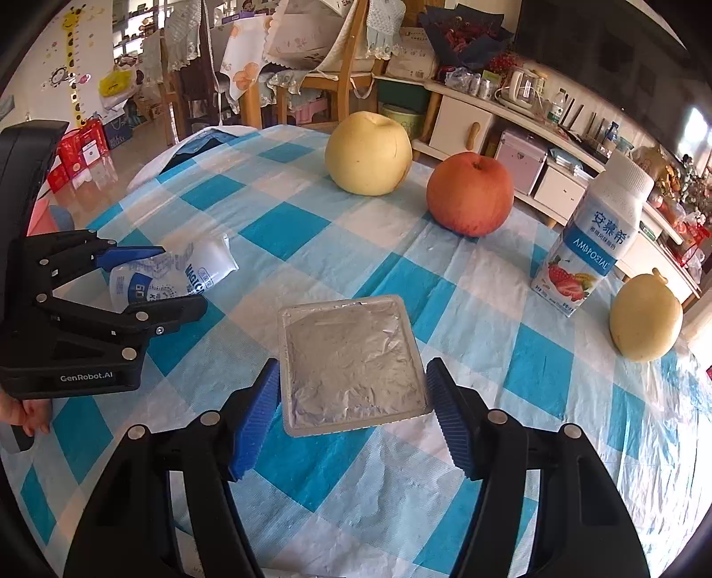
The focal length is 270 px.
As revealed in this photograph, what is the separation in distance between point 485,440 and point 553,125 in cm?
142.6

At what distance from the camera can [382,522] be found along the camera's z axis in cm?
9.6

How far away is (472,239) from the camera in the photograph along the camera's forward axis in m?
0.226

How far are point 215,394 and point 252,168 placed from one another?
9.94 inches

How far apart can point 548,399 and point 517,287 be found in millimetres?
94

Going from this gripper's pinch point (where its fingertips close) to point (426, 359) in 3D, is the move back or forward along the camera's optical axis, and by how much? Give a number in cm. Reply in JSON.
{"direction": "forward", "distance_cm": 2.4}

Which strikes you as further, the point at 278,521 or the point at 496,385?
the point at 496,385

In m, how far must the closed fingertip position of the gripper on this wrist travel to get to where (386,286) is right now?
0.071

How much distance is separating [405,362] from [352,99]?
60.05 inches

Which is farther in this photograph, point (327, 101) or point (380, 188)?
point (327, 101)

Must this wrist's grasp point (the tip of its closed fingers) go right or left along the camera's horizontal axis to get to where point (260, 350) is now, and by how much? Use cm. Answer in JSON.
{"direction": "left", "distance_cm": 5.7}

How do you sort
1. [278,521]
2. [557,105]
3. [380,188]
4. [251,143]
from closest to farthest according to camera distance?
[278,521] → [380,188] → [251,143] → [557,105]

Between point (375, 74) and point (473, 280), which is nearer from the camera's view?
point (473, 280)

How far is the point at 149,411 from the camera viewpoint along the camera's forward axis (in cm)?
11.3

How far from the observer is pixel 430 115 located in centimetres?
108.1

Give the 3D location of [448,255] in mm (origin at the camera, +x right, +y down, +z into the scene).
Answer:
(73, -31, 209)

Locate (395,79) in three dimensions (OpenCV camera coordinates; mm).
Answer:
(189, -1086, 1064)

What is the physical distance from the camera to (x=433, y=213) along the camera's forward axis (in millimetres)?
227

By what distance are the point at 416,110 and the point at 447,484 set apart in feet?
4.877

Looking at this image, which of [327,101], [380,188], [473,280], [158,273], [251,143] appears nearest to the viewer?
[158,273]

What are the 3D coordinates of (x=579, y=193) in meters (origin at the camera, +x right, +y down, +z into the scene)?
(0.962, -0.440, 0.840)

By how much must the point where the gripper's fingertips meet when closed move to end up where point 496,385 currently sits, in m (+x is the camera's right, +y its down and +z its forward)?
(0.083, 0.019, 0.016)

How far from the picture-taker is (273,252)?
0.641 feet

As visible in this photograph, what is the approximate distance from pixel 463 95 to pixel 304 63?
31.00 inches

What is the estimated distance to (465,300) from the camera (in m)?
0.183

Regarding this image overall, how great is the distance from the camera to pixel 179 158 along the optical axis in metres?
0.294

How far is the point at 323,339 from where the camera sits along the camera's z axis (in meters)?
0.122
